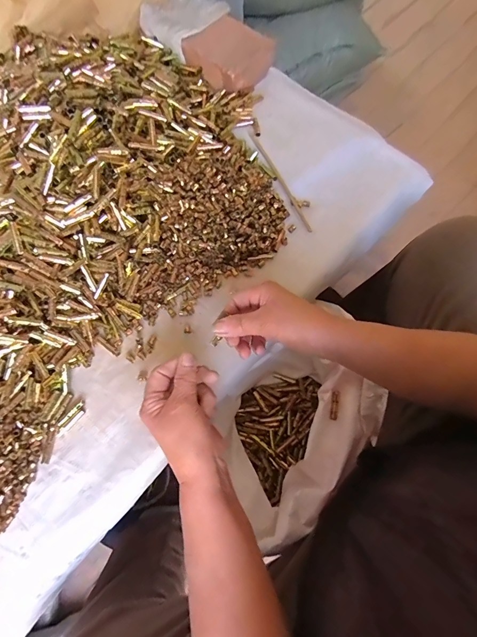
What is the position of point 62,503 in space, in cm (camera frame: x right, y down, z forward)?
(-20.8, 21.8, 41.3)

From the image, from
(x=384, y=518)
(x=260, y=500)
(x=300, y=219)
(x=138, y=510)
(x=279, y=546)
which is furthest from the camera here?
(x=138, y=510)

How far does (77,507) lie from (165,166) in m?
0.447

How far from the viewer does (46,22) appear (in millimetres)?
521

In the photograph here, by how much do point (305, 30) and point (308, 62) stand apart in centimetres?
8.1

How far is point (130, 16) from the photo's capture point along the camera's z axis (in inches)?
23.90

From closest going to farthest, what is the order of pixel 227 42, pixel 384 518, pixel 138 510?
pixel 384 518
pixel 227 42
pixel 138 510

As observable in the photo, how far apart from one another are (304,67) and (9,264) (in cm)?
98.5

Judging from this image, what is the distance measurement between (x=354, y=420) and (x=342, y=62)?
3.547 feet

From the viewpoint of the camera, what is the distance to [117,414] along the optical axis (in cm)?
44.7

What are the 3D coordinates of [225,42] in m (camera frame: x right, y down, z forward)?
(-0.021, -0.468, 0.593)

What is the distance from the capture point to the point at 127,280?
494mm

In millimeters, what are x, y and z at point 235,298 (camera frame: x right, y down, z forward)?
(-4, -23, 400)

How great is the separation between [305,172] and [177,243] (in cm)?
23.4

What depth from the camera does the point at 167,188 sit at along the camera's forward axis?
0.487 metres

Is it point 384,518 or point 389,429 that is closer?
point 384,518

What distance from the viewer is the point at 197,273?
1.660 ft

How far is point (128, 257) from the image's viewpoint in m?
0.494

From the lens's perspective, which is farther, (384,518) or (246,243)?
(246,243)

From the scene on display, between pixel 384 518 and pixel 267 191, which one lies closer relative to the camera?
pixel 384 518

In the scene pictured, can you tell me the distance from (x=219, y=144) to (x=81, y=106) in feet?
0.640

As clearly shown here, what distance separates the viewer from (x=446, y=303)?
0.507 metres

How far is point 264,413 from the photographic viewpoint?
23.16 inches
